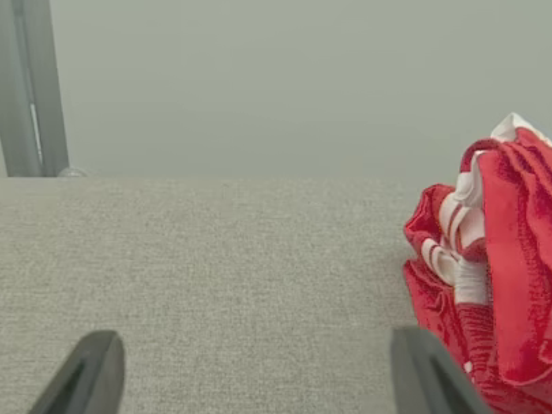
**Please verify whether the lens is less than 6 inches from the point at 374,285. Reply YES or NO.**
NO

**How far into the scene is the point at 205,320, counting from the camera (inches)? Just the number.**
12.0

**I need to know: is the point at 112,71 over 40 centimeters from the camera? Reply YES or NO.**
YES

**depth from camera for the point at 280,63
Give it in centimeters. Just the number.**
76.0

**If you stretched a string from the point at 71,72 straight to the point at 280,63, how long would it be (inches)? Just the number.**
9.0

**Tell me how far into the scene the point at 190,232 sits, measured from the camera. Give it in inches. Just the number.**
15.2

